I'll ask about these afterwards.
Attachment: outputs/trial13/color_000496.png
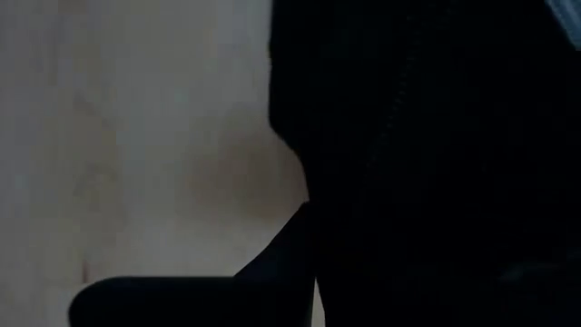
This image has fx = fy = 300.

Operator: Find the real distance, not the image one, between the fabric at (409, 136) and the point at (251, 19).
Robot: Approx. 0.095 m
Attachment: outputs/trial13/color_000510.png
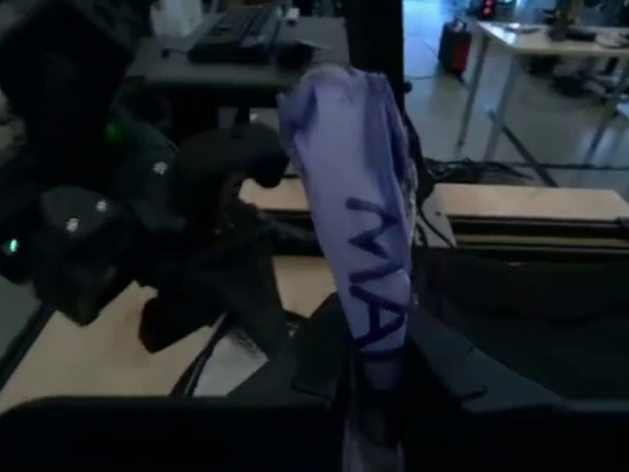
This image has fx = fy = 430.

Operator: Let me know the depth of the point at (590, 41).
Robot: Approx. 2.327 m
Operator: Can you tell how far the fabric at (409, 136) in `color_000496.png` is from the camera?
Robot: Approx. 0.145 m
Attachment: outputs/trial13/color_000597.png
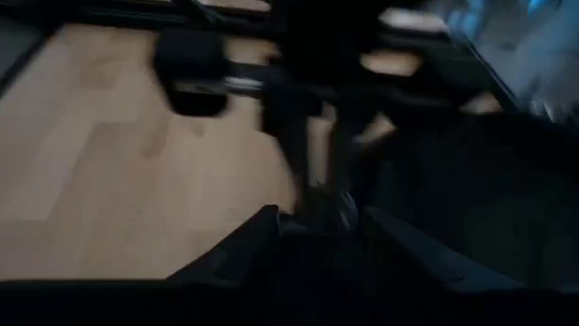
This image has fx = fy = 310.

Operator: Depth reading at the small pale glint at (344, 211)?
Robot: Approx. 0.156 m
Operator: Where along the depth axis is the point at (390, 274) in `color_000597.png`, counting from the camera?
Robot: Approx. 0.076 m
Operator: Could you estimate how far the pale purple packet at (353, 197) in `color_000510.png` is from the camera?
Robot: Approx. 0.074 m
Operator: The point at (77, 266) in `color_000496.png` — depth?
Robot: Approx. 0.149 m
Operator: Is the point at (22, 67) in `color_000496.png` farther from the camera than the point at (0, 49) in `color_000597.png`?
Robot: No
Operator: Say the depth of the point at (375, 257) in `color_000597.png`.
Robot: Approx. 0.086 m
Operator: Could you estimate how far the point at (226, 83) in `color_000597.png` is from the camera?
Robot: Approx. 0.167 m
